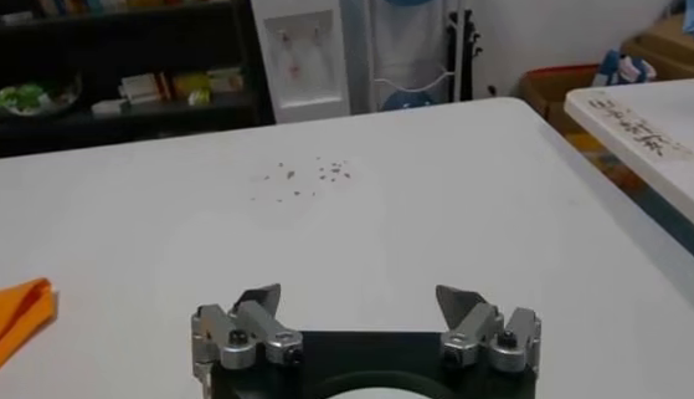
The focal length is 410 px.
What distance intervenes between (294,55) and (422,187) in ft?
3.828

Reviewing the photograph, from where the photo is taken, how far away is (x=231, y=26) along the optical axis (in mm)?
1710

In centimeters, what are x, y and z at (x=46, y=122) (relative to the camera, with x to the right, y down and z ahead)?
(-124.4, -31.8, 166.3)

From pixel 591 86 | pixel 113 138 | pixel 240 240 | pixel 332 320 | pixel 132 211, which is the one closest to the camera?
pixel 332 320

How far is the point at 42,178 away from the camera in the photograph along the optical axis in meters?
0.559

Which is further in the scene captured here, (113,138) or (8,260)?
(113,138)

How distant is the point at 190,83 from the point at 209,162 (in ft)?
4.492

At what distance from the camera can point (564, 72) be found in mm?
1842

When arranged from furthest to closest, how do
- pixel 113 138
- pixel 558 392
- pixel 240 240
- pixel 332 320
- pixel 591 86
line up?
pixel 113 138 → pixel 591 86 → pixel 240 240 → pixel 332 320 → pixel 558 392

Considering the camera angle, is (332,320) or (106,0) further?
(106,0)

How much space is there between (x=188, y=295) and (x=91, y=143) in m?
1.956

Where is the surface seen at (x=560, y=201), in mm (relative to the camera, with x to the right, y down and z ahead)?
(210, 2, 408)

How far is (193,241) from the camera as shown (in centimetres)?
41.5

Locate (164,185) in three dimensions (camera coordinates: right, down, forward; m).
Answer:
(-0.230, -0.017, 0.511)

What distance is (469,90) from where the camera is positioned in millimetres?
1794

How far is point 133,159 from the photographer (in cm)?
57.7

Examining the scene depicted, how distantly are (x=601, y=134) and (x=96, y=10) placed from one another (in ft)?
5.990

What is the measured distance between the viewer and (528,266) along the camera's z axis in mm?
344

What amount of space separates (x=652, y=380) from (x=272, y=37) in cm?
141.7

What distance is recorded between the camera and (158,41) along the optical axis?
1.736 m

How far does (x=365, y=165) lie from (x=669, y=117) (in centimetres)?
32.9

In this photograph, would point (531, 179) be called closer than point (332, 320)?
No

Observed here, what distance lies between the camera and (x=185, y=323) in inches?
13.00
